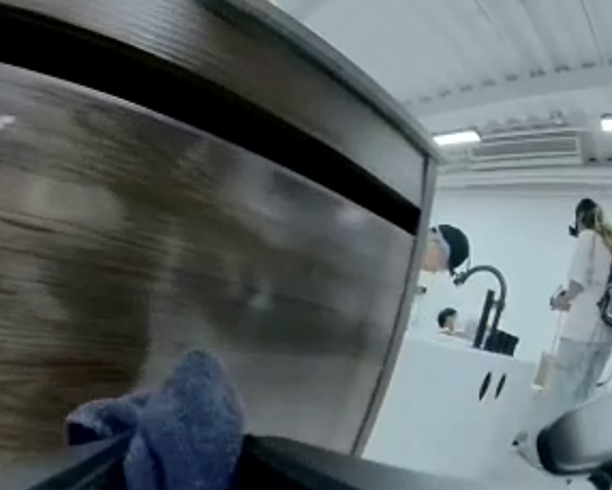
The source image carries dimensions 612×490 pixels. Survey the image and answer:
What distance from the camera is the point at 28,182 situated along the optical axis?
9.6 cm

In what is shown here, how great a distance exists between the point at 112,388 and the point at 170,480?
0.277 ft

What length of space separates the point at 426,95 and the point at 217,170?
160.38 inches

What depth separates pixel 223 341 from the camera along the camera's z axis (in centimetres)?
16.6

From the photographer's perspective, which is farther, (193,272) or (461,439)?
(461,439)

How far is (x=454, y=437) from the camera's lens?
1.048 m

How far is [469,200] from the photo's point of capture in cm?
466.5

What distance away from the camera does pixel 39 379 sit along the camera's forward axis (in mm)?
99

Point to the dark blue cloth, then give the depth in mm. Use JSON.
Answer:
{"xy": [185, 463], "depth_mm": 65}

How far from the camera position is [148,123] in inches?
5.19

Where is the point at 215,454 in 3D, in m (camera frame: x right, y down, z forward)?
(-0.020, 0.054, 0.072)

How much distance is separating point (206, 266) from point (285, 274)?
0.053 meters

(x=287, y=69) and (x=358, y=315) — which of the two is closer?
(x=287, y=69)

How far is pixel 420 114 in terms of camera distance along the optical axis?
3.782 m

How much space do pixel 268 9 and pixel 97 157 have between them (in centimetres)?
13.0

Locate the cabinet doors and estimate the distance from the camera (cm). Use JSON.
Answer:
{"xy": [22, 292], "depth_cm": 9.5}

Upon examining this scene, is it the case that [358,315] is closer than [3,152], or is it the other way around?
[3,152]

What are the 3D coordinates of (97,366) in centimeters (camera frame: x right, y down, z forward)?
(-9.1, 5.6, 11.8)

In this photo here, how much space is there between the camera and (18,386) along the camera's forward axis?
0.092 meters
